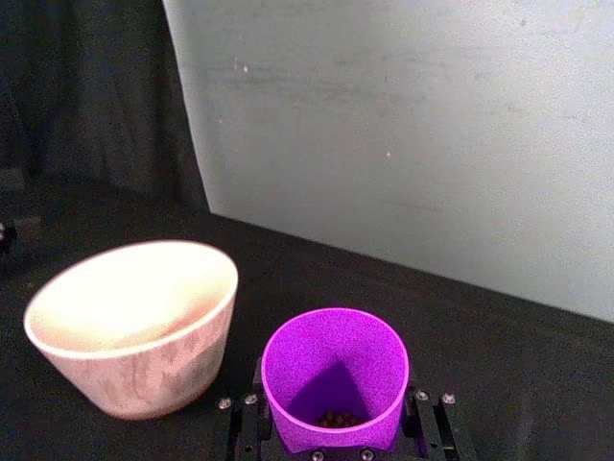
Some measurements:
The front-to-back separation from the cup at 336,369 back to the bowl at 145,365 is 1.9 inches.
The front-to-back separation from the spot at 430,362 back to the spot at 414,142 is 14.1 inches.
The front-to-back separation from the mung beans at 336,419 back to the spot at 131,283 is 5.8 inches.
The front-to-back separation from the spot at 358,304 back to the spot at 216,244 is 4.2 inches.
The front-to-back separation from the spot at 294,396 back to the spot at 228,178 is 30.5 inches.
